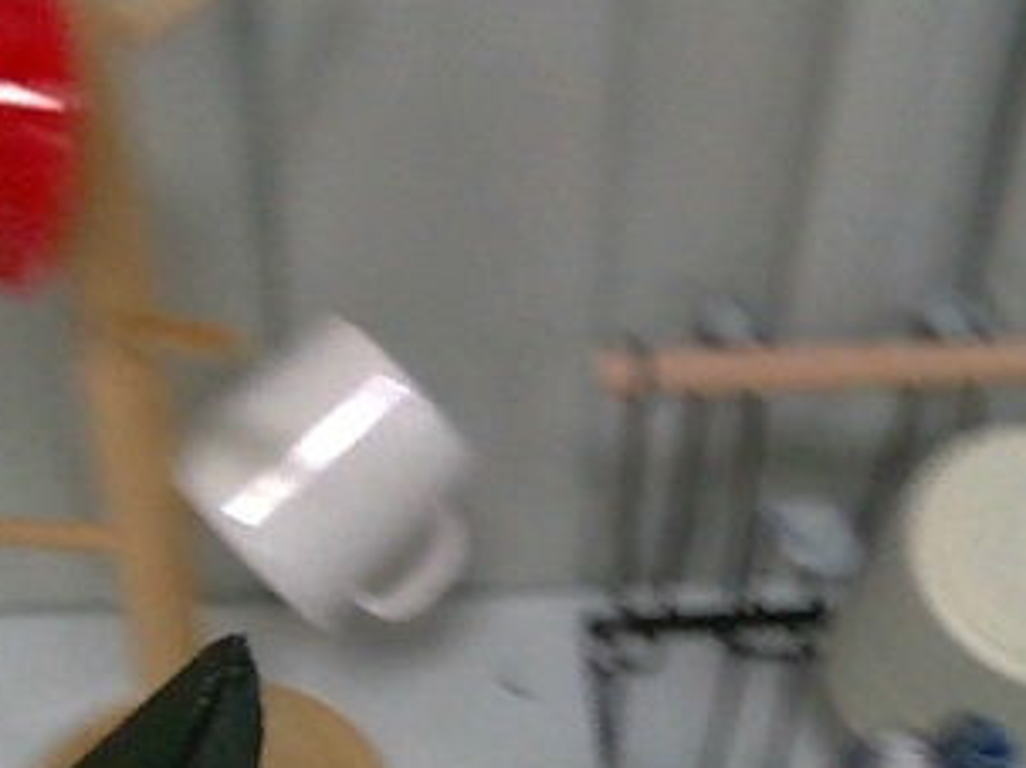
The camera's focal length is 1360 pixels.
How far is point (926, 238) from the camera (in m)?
0.462
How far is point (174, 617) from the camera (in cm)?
37.9
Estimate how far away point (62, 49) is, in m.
0.268
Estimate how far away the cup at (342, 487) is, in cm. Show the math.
Physical size ≈ 6.6 cm
Endpoints: (252, 571), (431, 405)
Size in the image = sqrt((431 - 252)^2 + (571 - 405)^2) = 244 px
Depth = focal length * physical size / size in the image = 1360 * 6.6 / 244 = 36.8 cm
